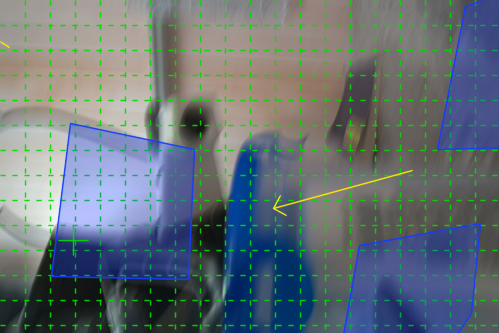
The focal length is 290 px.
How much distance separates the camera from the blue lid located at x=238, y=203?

Approximately 4.0 in.

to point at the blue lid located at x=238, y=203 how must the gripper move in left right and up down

0.7 in left / 0.9 in up.

